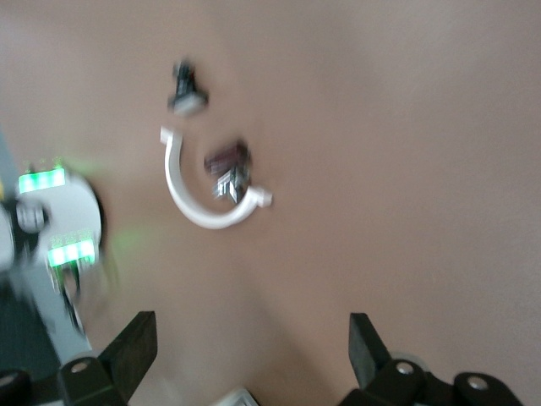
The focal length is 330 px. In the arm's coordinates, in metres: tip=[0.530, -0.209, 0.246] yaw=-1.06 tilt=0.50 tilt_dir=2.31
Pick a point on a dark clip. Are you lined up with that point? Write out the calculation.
Dark clip: pixel (229, 165)
Where the gripper would land: (366, 220)
Offset right in the image ~ -0.178 m
Offset up in the image ~ 0.063 m
Image right, in the arm's axes = (cos(yaw), sin(yaw)) = (cos(-1.06), sin(-1.06)) = (0.489, -0.872)
Image up, in the arm's axes = (-sin(yaw), cos(yaw)) = (0.872, 0.489)
Move = offset right * image right + offset up * image up = -0.178 * (0.489, -0.872) + 0.063 * (0.872, 0.489) = (-0.032, 0.186) m
Goal = tip + move = (0.530, -0.209) + (-0.032, 0.186) = (0.498, -0.023) m
Distance to move = sqrt((-0.032)**2 + 0.186**2) = 0.189 m
Lined up (within 0.02 m)? 0.189 >= 0.02, so no
